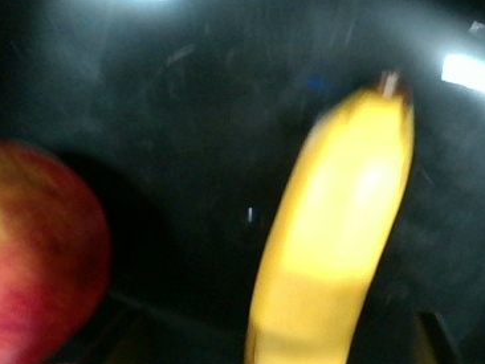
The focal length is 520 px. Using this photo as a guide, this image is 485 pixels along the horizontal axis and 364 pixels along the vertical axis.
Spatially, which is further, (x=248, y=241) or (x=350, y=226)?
(x=248, y=241)

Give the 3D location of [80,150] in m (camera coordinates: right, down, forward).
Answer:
(-0.059, -0.012, 0.199)

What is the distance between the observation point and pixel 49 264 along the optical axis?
0.150m

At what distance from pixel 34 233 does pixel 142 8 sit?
3.35 inches

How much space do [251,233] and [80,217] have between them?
2.40 inches

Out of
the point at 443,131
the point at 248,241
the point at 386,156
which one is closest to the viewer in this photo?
the point at 386,156

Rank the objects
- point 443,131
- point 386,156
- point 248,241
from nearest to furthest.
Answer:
point 386,156
point 443,131
point 248,241

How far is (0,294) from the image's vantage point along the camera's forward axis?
14.2cm

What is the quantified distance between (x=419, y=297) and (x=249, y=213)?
0.071 metres

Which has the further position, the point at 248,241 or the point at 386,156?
the point at 248,241

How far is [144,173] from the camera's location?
0.643 feet

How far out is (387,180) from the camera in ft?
0.467

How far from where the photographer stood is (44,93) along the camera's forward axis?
0.197 m

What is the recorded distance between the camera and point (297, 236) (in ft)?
0.488

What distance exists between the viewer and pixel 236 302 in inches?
7.87

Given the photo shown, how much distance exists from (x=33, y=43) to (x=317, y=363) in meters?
0.148

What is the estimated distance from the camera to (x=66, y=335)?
0.518 ft

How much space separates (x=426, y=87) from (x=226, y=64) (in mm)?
71

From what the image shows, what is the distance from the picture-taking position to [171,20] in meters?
0.182

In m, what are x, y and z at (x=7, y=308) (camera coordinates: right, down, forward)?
(-0.060, 0.033, 0.144)

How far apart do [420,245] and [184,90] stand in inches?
4.06

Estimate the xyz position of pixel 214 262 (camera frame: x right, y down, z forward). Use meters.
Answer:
(-0.010, 0.030, 0.198)

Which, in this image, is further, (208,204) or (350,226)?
(208,204)
